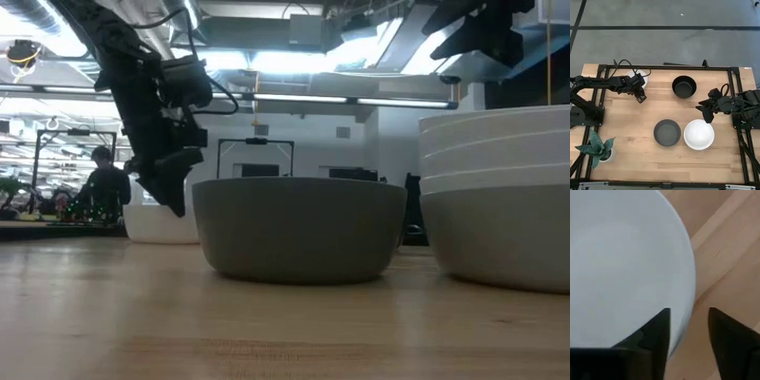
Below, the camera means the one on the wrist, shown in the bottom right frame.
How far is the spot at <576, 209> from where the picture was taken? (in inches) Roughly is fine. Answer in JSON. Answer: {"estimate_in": 6}
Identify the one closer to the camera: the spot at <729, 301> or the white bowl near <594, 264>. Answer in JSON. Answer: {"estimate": "spot at <729, 301>"}
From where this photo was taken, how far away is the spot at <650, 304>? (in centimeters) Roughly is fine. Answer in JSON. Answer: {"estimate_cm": 15}
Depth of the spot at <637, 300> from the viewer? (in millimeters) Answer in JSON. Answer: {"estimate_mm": 158}
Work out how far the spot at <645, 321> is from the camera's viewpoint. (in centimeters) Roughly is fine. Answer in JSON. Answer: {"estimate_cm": 15}
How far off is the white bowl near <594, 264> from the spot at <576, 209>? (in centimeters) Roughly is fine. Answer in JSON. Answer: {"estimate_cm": 5}
